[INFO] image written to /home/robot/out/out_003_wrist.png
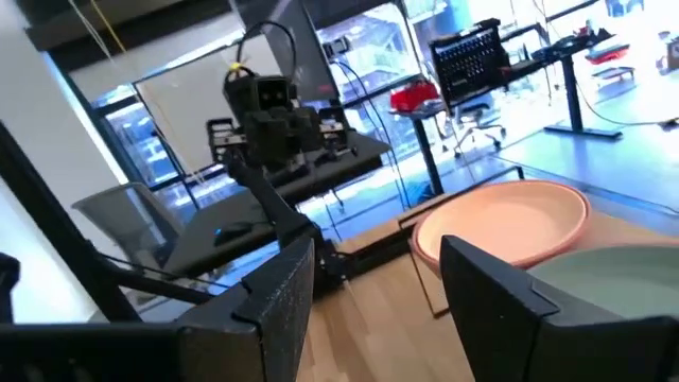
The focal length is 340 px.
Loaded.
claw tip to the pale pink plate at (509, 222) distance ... 377 mm
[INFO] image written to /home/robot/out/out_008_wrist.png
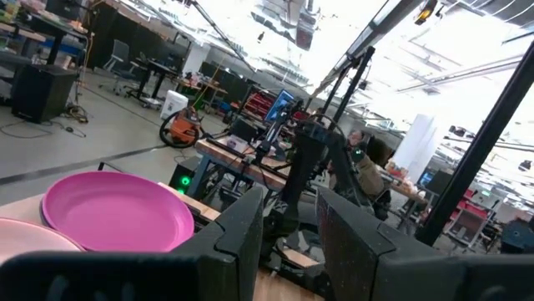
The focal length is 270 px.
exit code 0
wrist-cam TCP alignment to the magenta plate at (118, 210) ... left by 238 mm and down by 163 mm
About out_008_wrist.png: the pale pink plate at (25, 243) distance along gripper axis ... 122 mm
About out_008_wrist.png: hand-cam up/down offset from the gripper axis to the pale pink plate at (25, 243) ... down by 121 mm
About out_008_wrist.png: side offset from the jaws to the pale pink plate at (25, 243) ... left by 253 mm
